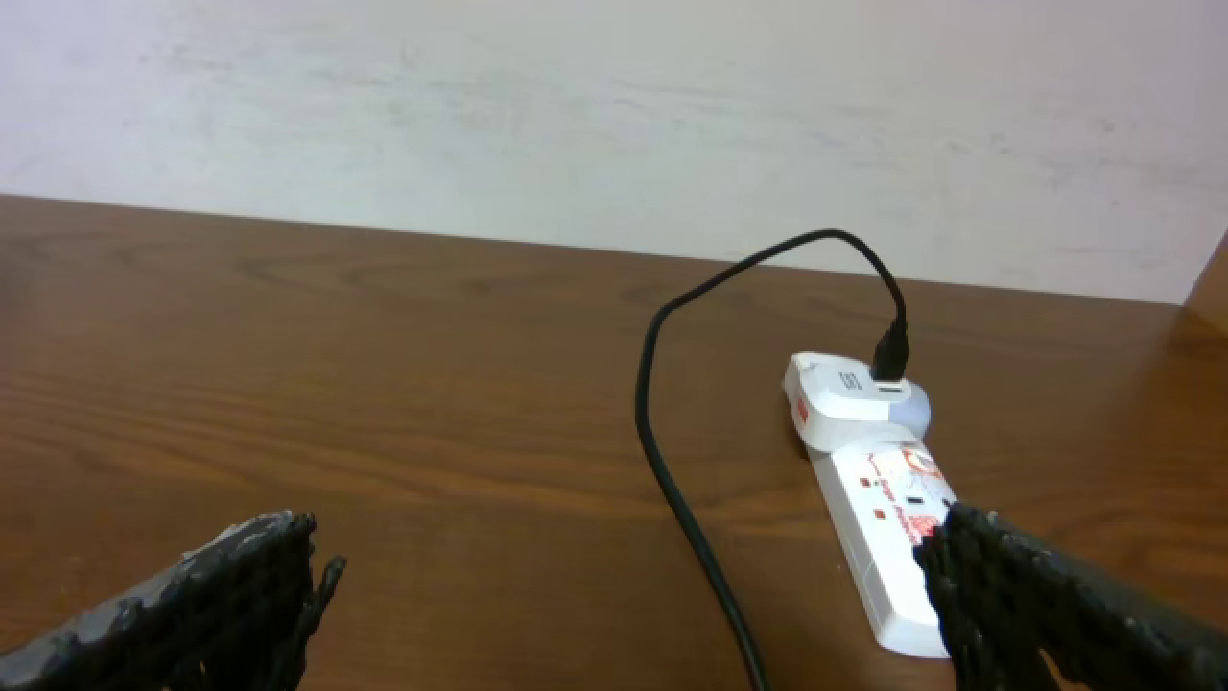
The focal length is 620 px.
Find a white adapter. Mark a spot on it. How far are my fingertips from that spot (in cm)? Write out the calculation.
Where the fingertips would meet: at (607, 571), depth ~ 9.5 cm
White adapter: at (858, 415), depth ~ 32.9 cm
Ahead = object depth - fingertip depth = 32.9 - 9.5 = 23.4 cm
Right of the fingertips ~ 13.3 cm
Down from the fingertips ~ 0.4 cm
Straight-line distance = sqrt(ahead**2 + right**2 + down**2) = sqrt(23.4**2 + 13.3**2 + 0.4**2) = 26.9 cm
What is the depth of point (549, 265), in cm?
57.0
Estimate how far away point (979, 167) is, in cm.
54.9
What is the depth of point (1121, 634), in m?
0.062
